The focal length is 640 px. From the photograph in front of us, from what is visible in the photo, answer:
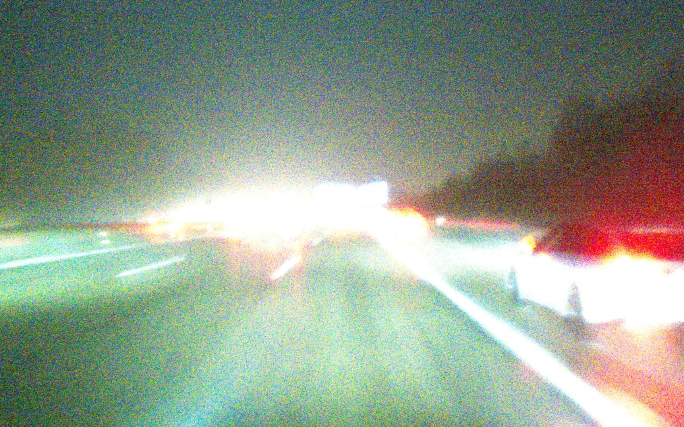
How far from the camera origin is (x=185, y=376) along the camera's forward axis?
6.07 m

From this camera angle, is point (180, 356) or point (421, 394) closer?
point (421, 394)

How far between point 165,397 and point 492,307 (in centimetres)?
596

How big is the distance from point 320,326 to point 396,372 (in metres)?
2.43

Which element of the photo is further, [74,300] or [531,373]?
[74,300]

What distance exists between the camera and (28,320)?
358 inches

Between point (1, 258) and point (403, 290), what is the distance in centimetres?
1331

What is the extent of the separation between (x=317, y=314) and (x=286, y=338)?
1.94 meters

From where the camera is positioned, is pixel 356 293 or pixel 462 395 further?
pixel 356 293

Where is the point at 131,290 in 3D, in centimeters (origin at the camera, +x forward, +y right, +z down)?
(1255, -408, 143)

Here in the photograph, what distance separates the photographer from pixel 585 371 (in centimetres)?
624

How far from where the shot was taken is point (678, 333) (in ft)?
19.2

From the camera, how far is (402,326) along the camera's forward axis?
8.81 metres

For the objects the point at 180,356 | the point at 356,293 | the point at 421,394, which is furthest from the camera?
the point at 356,293

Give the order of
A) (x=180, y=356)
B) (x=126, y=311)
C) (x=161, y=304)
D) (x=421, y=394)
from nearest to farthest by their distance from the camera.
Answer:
(x=421, y=394) < (x=180, y=356) < (x=126, y=311) < (x=161, y=304)

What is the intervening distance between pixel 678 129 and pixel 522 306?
3362cm

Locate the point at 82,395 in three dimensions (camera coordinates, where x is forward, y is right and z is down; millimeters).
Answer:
(5464, -2183, 1456)

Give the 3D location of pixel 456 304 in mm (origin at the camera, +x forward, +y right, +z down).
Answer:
(11037, 1973, 1498)

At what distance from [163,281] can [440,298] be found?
6239mm

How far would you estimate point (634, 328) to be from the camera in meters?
6.35

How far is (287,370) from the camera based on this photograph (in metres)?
6.26

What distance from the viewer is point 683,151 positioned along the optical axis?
38244 millimetres

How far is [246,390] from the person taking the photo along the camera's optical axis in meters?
5.73
